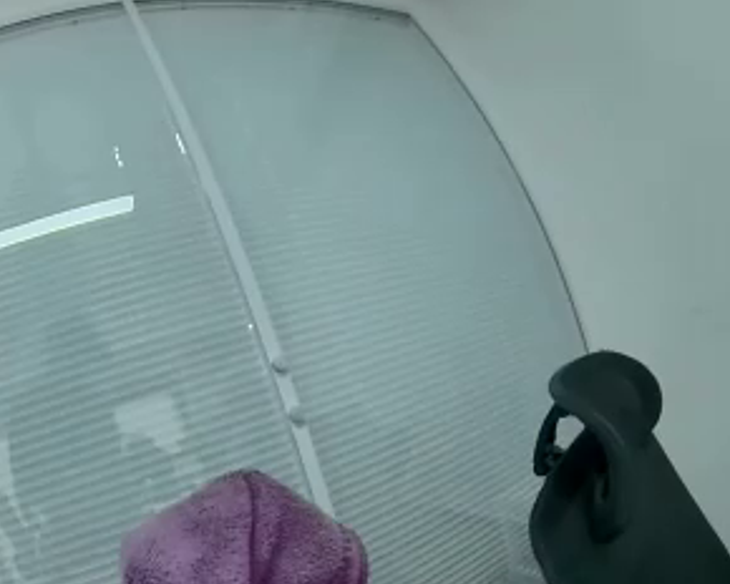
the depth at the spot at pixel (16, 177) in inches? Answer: The distance from the camera to the spot at pixel (16, 177) is 25.2 inches.
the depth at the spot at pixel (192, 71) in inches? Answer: The distance from the camera to the spot at pixel (192, 71) is 39.2 inches.
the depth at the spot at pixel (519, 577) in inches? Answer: The distance from the camera to the spot at pixel (519, 577) is 35.8 inches.
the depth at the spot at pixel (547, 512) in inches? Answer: The distance from the camera to the spot at pixel (547, 512) is 15.9 inches.
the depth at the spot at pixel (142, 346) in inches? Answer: The distance from the camera to the spot at pixel (142, 346) is 25.4 inches.
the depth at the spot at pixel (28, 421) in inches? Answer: The distance from the camera to the spot at pixel (28, 421) is 18.7 inches.
